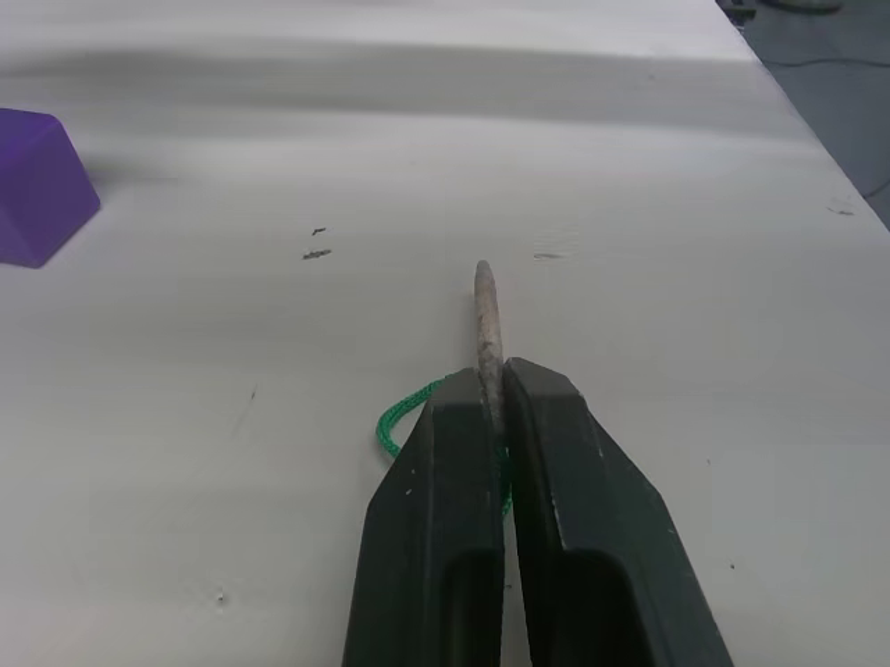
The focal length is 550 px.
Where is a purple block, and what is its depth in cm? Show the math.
Pixel: (47, 195)
Opposite edges: (49, 116), (49, 257)
Span in the image = 257 - 116 = 141 px
Physical span: about 3.7 cm
Distance = focal length * physical span / span in the image = 550 * 3.7 / 141 = 14.4 cm
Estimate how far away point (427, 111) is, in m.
0.202
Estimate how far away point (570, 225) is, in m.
0.158
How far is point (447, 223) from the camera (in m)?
0.158
